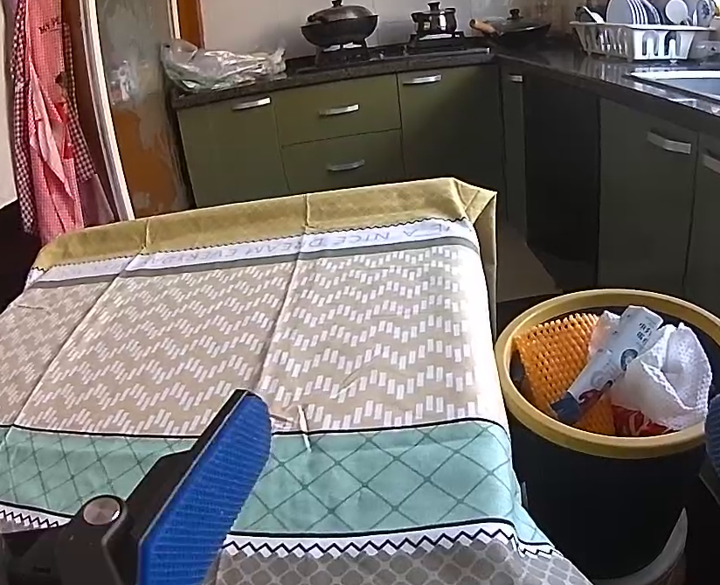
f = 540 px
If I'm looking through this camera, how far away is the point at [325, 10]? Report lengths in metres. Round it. ~1.97 metres
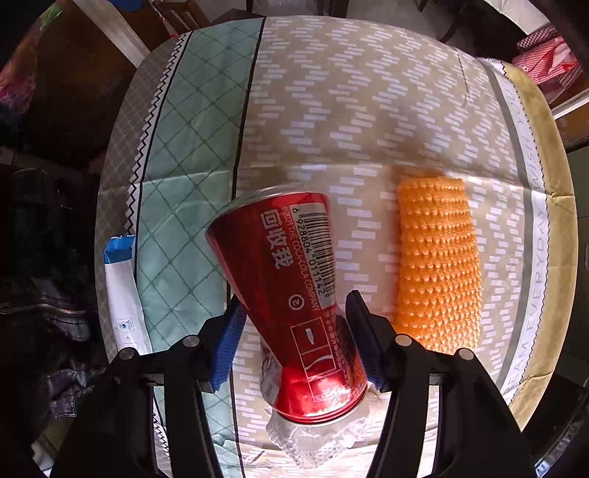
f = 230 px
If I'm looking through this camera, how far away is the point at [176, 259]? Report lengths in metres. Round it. ~0.15 metres
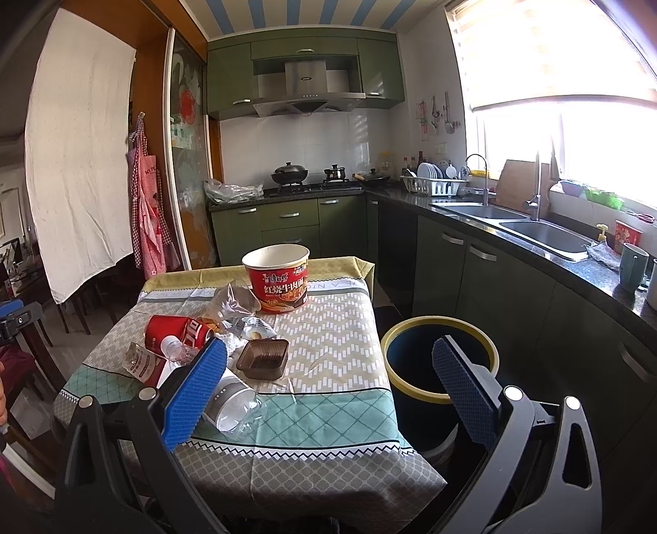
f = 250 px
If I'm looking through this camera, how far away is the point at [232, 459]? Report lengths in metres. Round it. ~0.21 metres
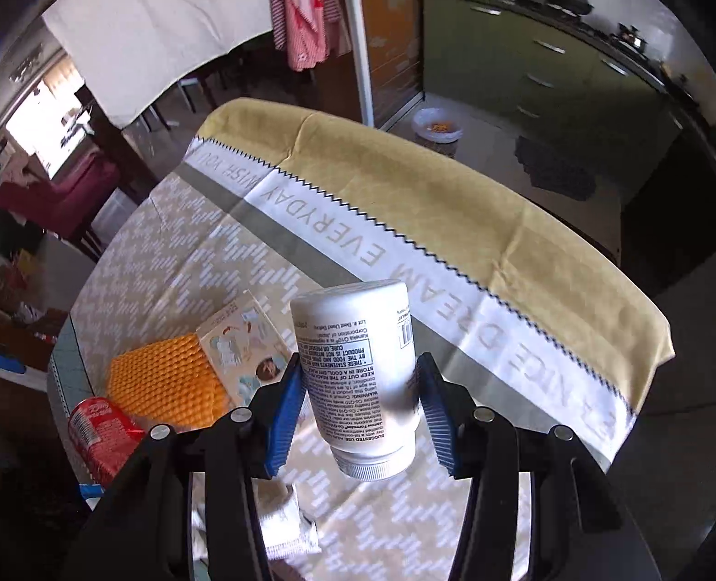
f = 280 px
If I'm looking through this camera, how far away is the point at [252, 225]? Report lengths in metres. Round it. ~0.24 metres
